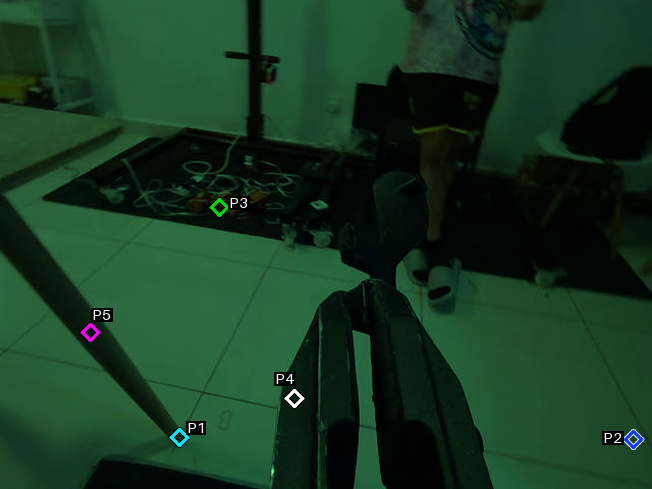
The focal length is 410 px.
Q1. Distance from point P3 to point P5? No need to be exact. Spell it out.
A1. one hundred ten centimetres

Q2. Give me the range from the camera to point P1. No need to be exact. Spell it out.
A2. ninety-five centimetres

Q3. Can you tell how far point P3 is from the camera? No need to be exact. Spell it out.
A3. one hundred seventy-four centimetres

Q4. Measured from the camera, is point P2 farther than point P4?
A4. yes

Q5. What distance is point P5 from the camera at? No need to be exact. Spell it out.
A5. sixty-eight centimetres

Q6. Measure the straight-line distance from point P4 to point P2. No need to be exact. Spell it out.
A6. one hundred twenty-seven centimetres

